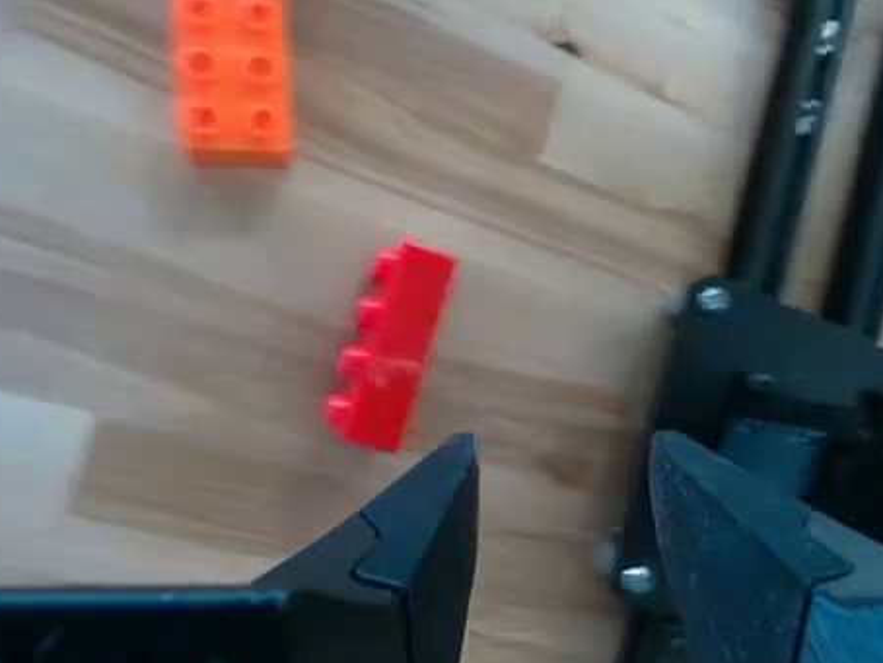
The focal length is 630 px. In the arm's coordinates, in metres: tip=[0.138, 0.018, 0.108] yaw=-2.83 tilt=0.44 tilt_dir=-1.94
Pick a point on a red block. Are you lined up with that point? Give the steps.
Red block: pixel (403, 306)
Spot straight below the gripper: (440, 392)
Error right in the image ≈ -0.018 m
Error up in the image ≈ 0.030 m
Image right, in the arm's axes = (cos(yaw), sin(yaw)) = (cos(-2.83), sin(-2.83)) = (-0.952, -0.307)
Image up, in the arm's axes = (-sin(yaw), cos(yaw)) = (0.307, -0.952)
Move = error right * image right + error up * image up = -0.018 * (-0.952, -0.307) + 0.030 * (0.307, -0.952) = (0.026, -0.023) m
New position = tip + move = (0.138, 0.018) + (0.026, -0.023) = (0.164, -0.005) m
Length of the move = sqrt(0.026^2 + (-0.023)^2) = 0.035 m
Lined up (within 0.02 m)? 0.035 >= 0.02, so no
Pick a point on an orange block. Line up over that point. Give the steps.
Orange block: pixel (230, 30)
Spot straight below the gripper: (440, 392)
Error right in the image ≈ -0.069 m
Error up in the image ≈ 0.113 m
Image right, in the arm's axes = (cos(yaw), sin(yaw)) = (cos(-2.83), sin(-2.83)) = (-0.952, -0.307)
Image up, in the arm's axes = (-sin(yaw), cos(yaw)) = (0.307, -0.952)
Move = error right * image right + error up * image up = -0.069 * (-0.952, -0.307) + 0.113 * (0.307, -0.952) = (0.100, -0.086) m
New position = tip + move = (0.138, 0.018) + (0.100, -0.086) = (0.238, -0.068) m
Length of the move = sqrt(0.100^2 + (-0.086)^2) = 0.132 m
Lined up to begin with (within 0.02 m)? 0.132 >= 0.02, so no
